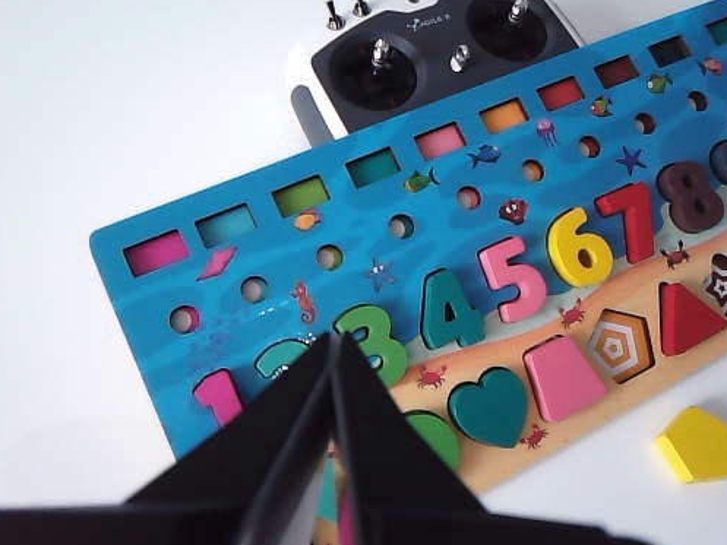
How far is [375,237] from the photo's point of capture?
31.6 cm

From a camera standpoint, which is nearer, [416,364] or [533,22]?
[416,364]

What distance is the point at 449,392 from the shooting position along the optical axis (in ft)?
1.011

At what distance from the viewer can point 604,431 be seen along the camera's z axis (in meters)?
0.323

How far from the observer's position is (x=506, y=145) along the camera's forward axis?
340mm

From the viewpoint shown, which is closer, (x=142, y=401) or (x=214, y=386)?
(x=214, y=386)

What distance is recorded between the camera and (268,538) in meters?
0.094

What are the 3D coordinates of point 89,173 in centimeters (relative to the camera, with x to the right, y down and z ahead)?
(-15.8, -5.8, 38.3)

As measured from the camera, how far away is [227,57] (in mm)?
433

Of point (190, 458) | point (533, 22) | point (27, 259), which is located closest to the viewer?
point (190, 458)

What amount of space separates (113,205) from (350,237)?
0.492 ft

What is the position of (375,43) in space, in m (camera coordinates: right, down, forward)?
(0.007, -0.129, 0.368)

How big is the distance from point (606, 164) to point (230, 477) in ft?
1.016

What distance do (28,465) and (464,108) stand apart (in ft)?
0.891

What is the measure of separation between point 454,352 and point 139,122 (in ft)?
0.785

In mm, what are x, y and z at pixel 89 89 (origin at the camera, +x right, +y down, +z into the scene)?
(-170, -114, 411)

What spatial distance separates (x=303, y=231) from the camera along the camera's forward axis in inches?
12.23

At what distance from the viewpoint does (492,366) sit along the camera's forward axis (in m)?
0.315

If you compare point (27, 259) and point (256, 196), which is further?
point (27, 259)

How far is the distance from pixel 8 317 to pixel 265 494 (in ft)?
0.980

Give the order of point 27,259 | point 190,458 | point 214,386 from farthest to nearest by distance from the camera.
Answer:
point 27,259
point 214,386
point 190,458

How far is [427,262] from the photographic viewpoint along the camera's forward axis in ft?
1.044

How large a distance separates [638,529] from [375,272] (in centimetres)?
16.8
